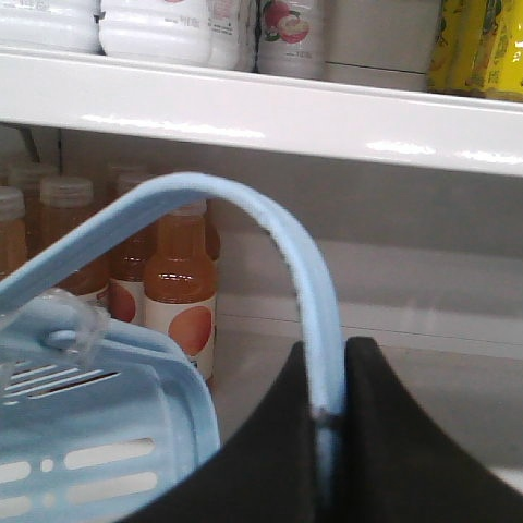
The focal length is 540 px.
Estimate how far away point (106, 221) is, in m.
0.143
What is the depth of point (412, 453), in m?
0.078
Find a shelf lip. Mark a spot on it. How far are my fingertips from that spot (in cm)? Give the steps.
Where the fingertips would meet: pixel (338, 371), depth ≈ 12.0 cm
Shelf lip: pixel (50, 89), depth ≈ 23.0 cm
Forward = object depth − fingertip depth = 23.0 − 12.0 = 11.0 cm
Right of the fingertips ≈ -12.2 cm
Down from the fingertips ≈ -9.3 cm
Distance = √(forward² + right² + down²) = √(11.0² + (-12.2)² + (-9.3)²) = 18.9 cm
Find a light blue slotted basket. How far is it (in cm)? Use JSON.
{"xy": [99, 435], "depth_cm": 25.2}
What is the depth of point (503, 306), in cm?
65.1
